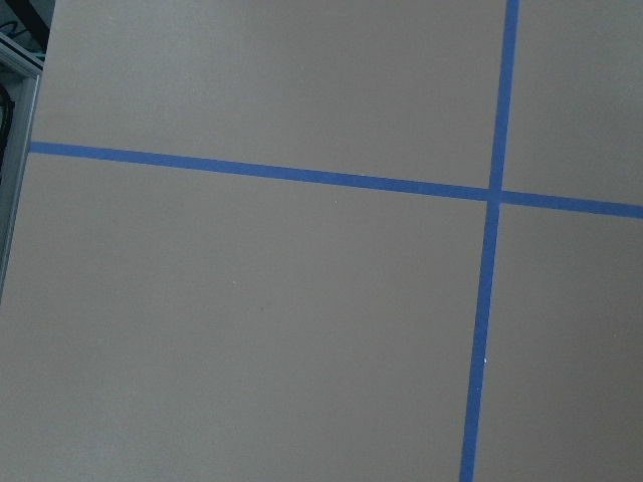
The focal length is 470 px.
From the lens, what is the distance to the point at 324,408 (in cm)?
36.5

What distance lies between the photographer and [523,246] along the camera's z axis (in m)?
0.363

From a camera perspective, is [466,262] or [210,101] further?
[210,101]

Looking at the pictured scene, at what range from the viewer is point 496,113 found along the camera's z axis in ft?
1.225

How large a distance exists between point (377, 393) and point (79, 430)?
24.5 centimetres

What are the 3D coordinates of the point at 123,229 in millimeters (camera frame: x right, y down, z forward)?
(-167, -11, 393)

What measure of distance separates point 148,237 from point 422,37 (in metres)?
0.282

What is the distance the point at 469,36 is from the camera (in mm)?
381

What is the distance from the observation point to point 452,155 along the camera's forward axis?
374mm

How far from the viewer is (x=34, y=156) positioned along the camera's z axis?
0.406m

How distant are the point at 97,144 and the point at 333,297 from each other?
0.242 meters

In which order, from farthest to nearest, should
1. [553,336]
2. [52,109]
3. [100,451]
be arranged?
[52,109]
[100,451]
[553,336]

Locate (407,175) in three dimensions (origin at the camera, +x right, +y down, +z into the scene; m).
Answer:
(0.069, -0.055, 0.376)

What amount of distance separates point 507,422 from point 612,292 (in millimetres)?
127

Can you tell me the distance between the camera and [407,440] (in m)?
0.357

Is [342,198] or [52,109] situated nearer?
[342,198]

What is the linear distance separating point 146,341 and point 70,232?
0.115 m

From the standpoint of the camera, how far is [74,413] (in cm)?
38.2

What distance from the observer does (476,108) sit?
1.231 feet

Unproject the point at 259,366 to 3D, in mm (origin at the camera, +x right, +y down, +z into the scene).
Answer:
(-49, 98, 372)

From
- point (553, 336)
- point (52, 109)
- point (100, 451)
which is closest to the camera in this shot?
point (553, 336)

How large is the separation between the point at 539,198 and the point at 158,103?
323 mm

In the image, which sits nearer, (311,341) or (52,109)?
(311,341)
